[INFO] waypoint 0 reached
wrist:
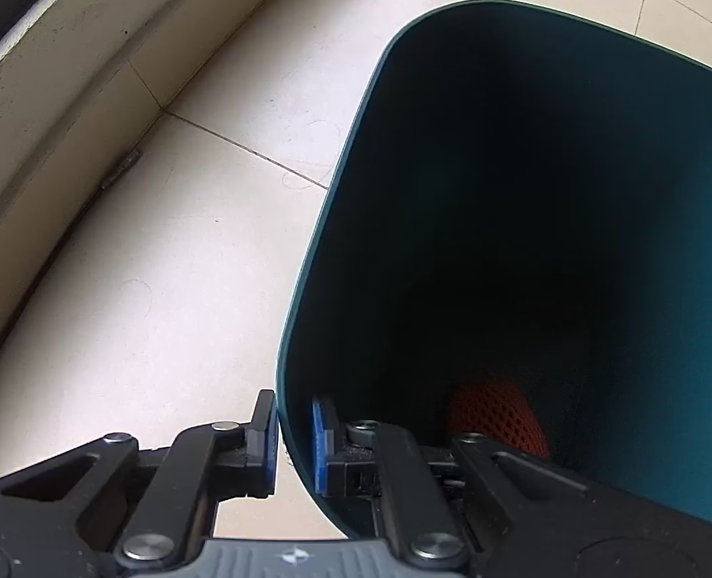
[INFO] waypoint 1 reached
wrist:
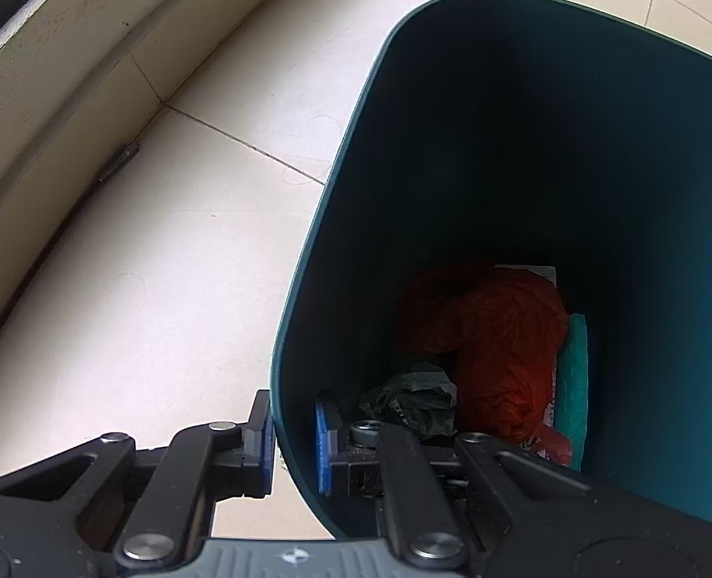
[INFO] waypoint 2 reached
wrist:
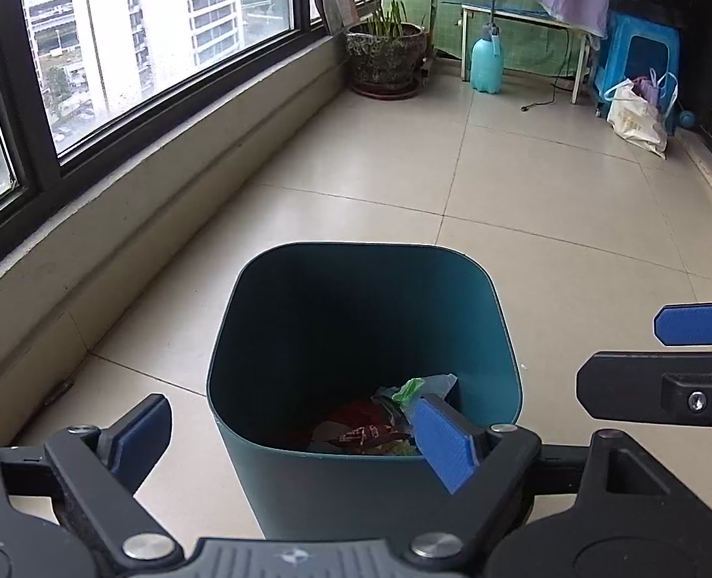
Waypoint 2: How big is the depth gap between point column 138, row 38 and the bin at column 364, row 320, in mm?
274 millimetres
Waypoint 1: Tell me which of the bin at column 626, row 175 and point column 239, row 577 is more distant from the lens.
the bin at column 626, row 175
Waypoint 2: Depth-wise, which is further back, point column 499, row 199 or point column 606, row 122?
point column 606, row 122
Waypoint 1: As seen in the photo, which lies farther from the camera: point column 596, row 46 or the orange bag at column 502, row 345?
the orange bag at column 502, row 345
